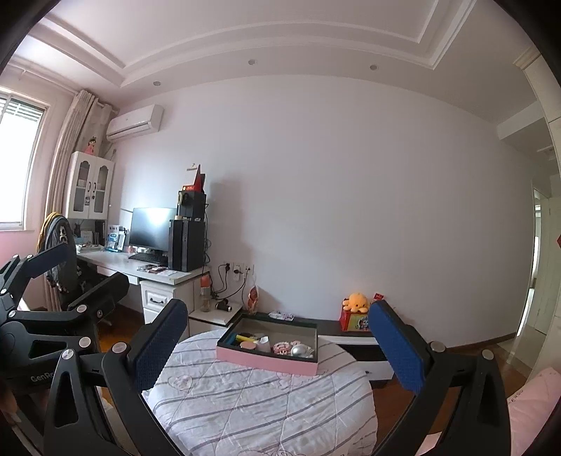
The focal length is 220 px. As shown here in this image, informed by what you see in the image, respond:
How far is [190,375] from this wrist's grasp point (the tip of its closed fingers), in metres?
0.475

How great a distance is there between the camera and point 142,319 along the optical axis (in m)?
1.846

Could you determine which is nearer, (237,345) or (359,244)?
(237,345)

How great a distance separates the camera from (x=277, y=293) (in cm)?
167.4

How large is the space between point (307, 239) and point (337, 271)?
336 millimetres

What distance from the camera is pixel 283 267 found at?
1664 millimetres

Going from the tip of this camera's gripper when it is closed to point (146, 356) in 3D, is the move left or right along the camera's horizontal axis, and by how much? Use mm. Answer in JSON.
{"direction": "left", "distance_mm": 55}

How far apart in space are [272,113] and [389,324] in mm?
1936

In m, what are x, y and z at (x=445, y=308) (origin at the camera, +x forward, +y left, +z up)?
(1.459, -1.555, -0.624)

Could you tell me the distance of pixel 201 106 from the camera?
69.11 inches

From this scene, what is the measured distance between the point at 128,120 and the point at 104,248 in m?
1.438

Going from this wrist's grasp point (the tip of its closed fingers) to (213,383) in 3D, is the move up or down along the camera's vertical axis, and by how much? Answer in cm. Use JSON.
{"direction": "down", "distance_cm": 30.6}

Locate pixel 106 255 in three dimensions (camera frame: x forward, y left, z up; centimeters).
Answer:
(160.8, 162.7, -14.1)

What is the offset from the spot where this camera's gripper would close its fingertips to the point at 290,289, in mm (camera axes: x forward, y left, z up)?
(1530, -107, -349)

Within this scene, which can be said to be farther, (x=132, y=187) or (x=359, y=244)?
(x=132, y=187)

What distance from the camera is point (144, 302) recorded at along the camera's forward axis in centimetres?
125.0

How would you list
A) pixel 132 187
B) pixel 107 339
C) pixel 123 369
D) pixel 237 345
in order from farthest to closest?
1. pixel 132 187
2. pixel 107 339
3. pixel 237 345
4. pixel 123 369

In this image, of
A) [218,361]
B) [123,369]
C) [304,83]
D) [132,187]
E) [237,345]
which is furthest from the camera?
[132,187]

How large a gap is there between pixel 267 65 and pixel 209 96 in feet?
2.134

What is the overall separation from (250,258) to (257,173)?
68.1cm

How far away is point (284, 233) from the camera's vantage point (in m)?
1.657

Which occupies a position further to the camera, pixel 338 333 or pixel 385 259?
pixel 385 259

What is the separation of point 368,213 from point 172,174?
174.7 centimetres

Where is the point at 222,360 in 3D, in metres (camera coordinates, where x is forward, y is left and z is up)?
(0.527, 0.152, -0.337)

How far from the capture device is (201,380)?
422mm

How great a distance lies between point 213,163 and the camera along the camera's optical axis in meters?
1.737

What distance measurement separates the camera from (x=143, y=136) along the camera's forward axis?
1.869 meters
